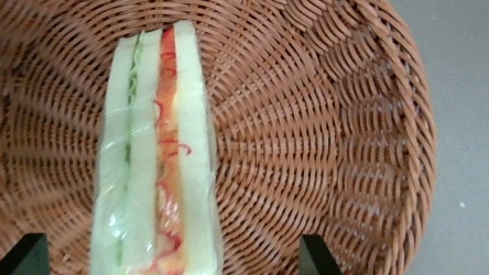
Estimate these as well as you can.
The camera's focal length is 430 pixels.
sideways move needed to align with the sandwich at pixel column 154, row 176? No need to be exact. 0.01 m left
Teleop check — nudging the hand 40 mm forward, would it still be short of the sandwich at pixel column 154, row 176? no
